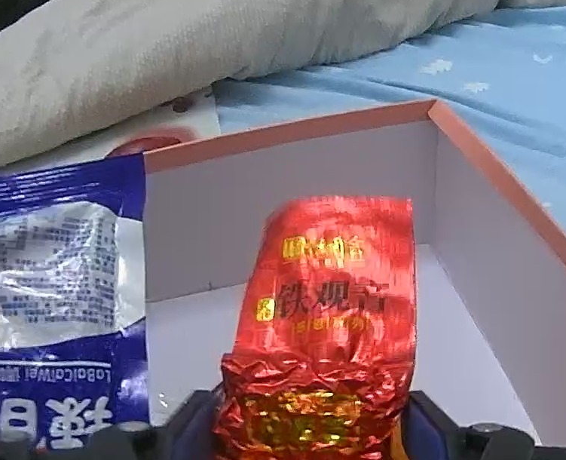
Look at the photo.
How far back from the lens is the point at column 17, row 84, in centimeters?
Answer: 54.1 centimeters.
For the log: distance between the point at column 446, row 55 and the point at column 301, row 426, in centimeters?
Answer: 59.0 centimeters.
If I'm looking through this camera, how far away is the point at column 60, row 1, in centimeters?
Answer: 65.0 centimeters.
How far does the point at column 189, row 365 lie from the point of view of this shot, in centimeters?
Answer: 34.5 centimeters.
What's the straight distance from the point at column 377, row 246 over to the point at column 17, row 84, in centimeters?
Answer: 52.1 centimeters.
